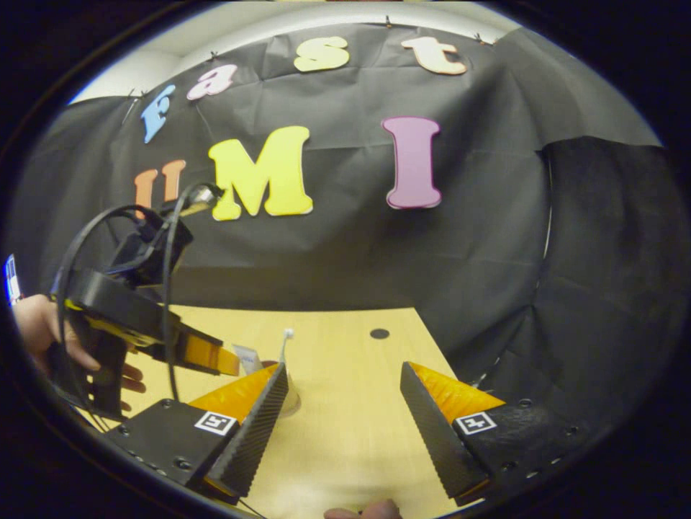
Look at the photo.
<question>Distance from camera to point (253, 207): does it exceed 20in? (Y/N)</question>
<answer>Y.</answer>
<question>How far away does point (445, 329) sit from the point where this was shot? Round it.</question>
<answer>28in.</answer>
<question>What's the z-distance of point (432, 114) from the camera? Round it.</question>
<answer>21in.</answer>
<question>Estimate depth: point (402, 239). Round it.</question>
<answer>25in.</answer>
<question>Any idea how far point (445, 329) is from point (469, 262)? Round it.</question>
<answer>11in.</answer>
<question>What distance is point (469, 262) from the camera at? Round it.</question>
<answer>25in.</answer>
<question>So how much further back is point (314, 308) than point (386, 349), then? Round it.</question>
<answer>9in.</answer>
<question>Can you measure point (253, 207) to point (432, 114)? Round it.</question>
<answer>25in.</answer>
